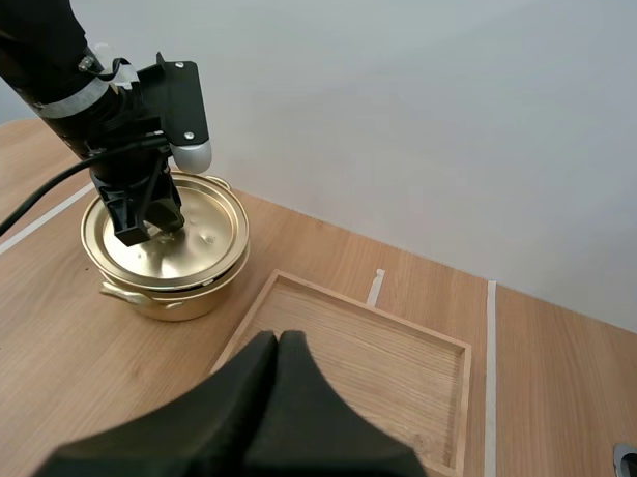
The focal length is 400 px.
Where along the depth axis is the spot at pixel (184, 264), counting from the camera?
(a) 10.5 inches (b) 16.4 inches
b
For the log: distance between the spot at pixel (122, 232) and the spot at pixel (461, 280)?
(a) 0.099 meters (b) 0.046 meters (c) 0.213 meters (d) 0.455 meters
d
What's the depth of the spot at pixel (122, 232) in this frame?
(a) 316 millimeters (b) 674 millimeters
a
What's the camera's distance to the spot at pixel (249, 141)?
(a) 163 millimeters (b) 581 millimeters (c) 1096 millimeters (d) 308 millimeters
b
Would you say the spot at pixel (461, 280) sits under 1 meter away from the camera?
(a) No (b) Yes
b
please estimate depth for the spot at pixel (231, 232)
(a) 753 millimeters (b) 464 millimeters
b
